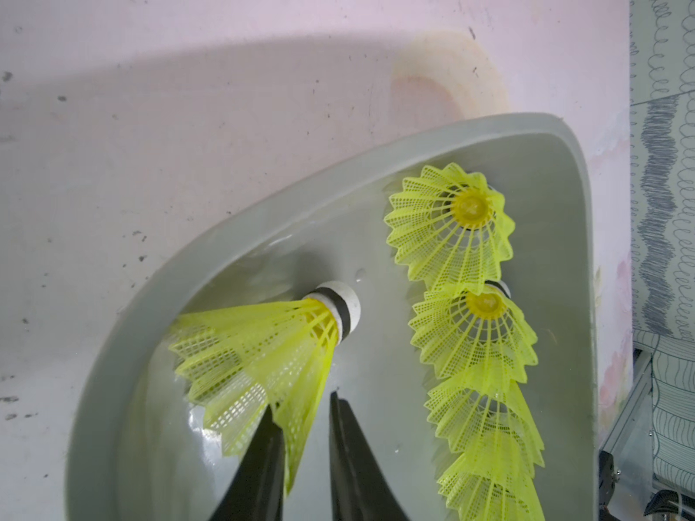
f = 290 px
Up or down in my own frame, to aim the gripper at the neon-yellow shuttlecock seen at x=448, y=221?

up

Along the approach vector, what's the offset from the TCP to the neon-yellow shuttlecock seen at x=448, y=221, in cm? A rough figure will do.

~11 cm

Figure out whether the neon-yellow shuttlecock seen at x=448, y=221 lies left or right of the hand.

right

